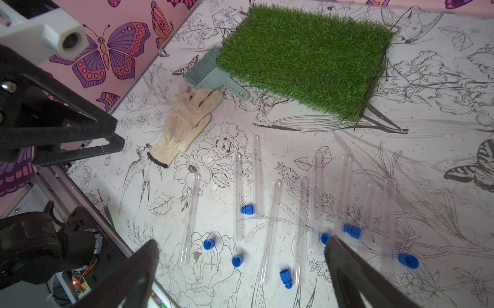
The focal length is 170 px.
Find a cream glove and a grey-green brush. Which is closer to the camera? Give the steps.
Cream glove: pixel (187, 120), depth ≈ 40.2 cm
Grey-green brush: pixel (213, 74), depth ≈ 44.5 cm
Comparison: 40.2 < 44.5
Closer: cream glove
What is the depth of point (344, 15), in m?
0.419
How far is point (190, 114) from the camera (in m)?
0.409
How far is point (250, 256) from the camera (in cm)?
28.7
